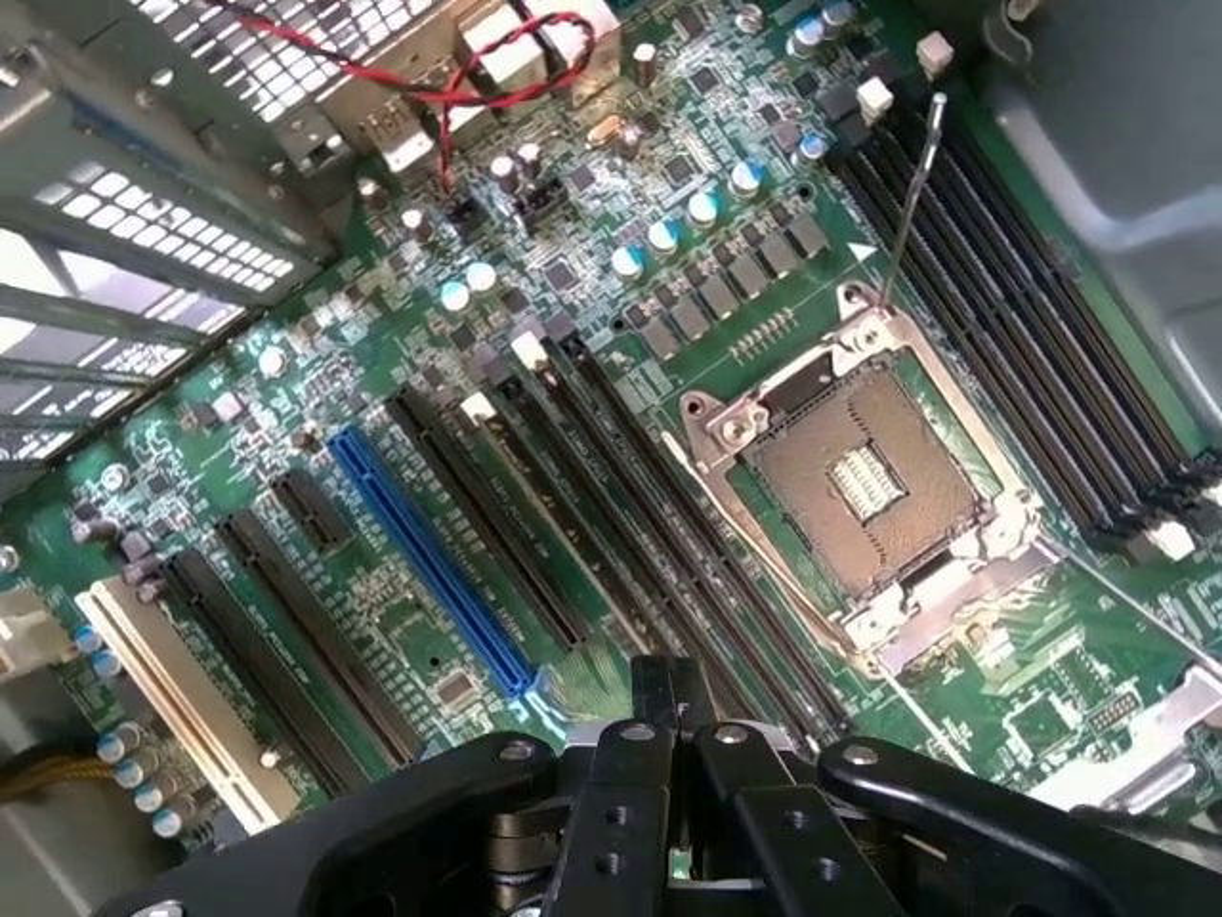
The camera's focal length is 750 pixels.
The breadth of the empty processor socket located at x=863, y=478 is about 4.9 centimeters.
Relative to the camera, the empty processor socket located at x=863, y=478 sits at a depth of 22.1 centimeters.
